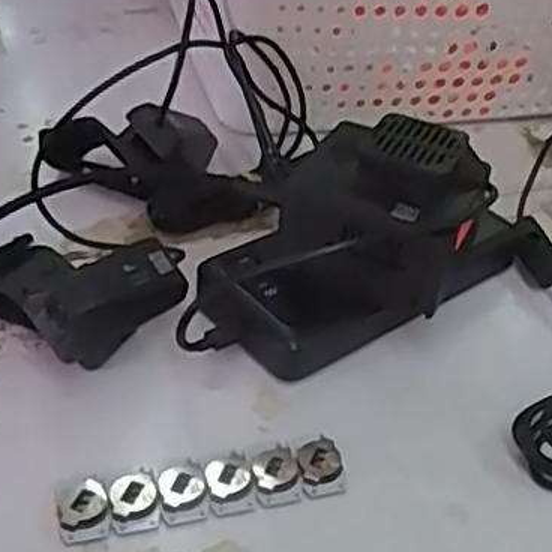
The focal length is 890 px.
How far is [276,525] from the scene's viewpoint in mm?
326

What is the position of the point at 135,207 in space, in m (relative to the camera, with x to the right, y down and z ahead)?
(-0.077, -0.037, 0.496)

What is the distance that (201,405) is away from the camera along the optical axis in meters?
0.374

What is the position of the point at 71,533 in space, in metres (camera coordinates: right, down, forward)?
(-0.072, 0.091, 0.315)

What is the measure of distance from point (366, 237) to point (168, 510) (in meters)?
0.135

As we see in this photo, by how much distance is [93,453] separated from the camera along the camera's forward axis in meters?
0.353

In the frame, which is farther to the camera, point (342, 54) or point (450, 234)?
point (342, 54)

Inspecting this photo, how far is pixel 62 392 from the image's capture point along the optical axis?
1.245ft

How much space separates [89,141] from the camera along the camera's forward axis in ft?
1.696

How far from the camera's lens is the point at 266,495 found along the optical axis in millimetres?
332

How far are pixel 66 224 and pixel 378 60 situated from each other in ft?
0.692

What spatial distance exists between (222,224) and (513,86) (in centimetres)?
22.8

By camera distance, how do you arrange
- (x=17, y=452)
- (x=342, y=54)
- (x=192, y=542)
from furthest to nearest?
(x=342, y=54) → (x=17, y=452) → (x=192, y=542)

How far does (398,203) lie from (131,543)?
0.170m

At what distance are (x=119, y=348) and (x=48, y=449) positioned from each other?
0.056m

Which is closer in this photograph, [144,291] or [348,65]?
[144,291]

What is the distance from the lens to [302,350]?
38.3 cm

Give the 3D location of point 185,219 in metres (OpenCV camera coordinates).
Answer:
(-0.049, -0.030, 0.483)

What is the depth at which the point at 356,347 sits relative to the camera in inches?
15.69

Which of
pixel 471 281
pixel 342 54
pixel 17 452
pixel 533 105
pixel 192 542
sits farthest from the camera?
pixel 533 105

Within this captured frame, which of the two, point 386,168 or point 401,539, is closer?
point 401,539

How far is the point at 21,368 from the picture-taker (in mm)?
387

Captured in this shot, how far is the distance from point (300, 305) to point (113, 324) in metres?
0.080
